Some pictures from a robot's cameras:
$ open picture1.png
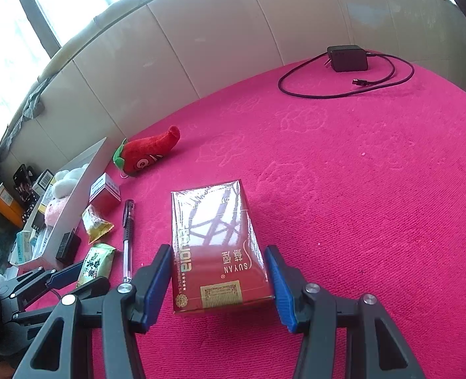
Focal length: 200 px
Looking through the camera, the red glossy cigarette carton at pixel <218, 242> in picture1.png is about 10.9 cm away.
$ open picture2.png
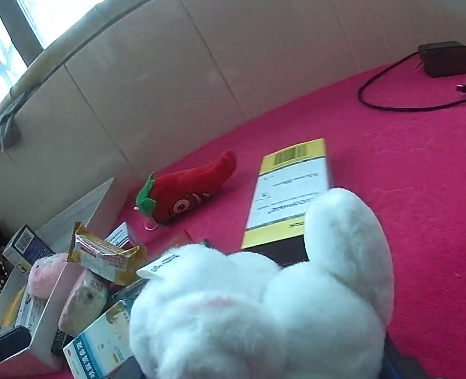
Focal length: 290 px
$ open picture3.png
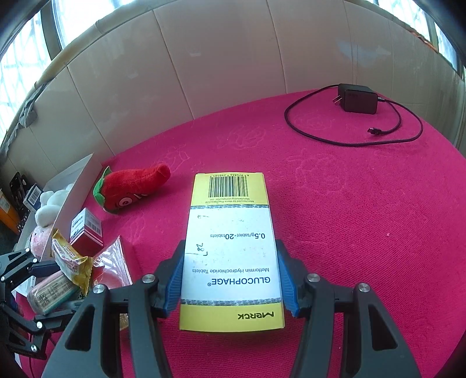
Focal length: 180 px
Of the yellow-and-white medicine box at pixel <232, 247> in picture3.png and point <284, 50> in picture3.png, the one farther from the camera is point <284, 50> in picture3.png.
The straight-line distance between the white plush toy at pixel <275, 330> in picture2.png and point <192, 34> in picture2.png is 42.0 cm.
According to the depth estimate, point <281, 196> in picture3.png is 15.6 cm from the camera.
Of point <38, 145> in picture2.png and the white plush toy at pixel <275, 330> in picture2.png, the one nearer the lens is the white plush toy at pixel <275, 330> in picture2.png.
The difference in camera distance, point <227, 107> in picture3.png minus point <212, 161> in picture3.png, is 10.5 cm.
